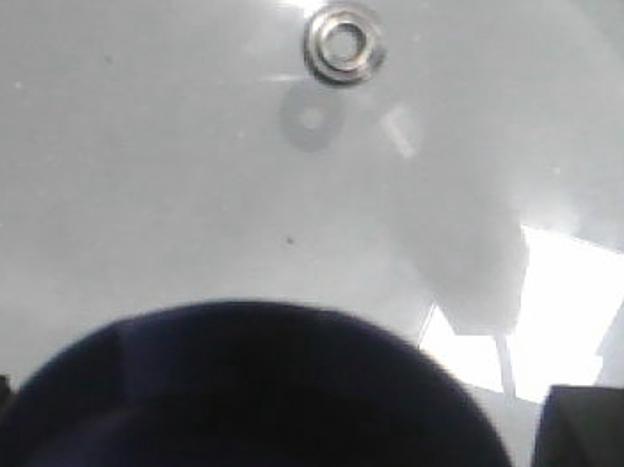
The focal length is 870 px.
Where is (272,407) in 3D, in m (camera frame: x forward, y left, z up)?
(0.091, 0.004, -0.018)

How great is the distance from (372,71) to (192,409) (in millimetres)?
57

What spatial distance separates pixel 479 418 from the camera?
0.092m

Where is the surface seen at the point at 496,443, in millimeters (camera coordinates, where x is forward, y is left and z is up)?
(93, -19, -22)

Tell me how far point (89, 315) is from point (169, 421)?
0.052 meters

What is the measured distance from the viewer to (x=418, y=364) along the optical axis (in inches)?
3.53

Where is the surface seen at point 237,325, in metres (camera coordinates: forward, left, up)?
(0.088, 0.008, -0.009)

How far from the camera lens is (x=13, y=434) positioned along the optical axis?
0.090 meters

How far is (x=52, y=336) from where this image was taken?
0.140 meters

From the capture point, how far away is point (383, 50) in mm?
125

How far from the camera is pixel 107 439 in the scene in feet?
0.301

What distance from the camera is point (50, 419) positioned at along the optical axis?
0.090 m

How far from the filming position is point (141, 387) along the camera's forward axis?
0.090 m

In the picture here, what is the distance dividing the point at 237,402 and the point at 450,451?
0.023 metres

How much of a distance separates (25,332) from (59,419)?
0.172 feet

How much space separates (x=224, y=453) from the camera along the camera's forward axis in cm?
9.3

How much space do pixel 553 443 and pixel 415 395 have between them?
0.082ft

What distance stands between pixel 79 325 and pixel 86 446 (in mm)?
50
